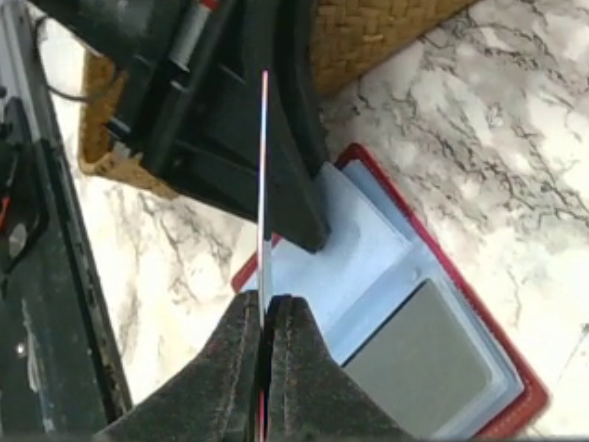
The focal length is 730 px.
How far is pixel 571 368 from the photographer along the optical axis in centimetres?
25.5

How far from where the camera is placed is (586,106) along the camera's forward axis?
27.8 cm

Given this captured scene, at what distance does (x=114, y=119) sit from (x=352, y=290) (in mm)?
127

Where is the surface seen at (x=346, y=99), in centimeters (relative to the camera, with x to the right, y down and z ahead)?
(2.7, -6.3, 37.8)

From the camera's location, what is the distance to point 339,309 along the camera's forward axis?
1.087 feet

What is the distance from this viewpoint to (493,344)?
272mm

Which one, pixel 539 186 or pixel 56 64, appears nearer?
pixel 539 186

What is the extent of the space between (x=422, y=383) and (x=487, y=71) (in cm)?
13.7

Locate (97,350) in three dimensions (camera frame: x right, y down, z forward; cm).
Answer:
(-13.8, 9.0, 51.3)

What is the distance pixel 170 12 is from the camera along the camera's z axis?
0.885ft

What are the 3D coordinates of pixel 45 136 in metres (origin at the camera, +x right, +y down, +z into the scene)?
(-0.228, -0.077, 0.668)

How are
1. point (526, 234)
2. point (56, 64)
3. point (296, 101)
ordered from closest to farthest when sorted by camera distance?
1. point (526, 234)
2. point (296, 101)
3. point (56, 64)

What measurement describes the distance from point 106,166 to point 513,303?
0.837ft

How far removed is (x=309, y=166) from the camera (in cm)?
33.2

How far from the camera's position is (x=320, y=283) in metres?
0.34

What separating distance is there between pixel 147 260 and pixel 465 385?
0.882ft

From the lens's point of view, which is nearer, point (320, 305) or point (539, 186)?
point (539, 186)

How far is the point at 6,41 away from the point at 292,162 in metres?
0.64

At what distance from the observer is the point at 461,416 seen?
0.27 metres

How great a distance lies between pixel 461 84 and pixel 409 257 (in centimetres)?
8.2

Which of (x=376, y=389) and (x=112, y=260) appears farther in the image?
(x=112, y=260)

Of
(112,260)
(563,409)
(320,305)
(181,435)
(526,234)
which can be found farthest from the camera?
(112,260)

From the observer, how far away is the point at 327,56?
35.0cm
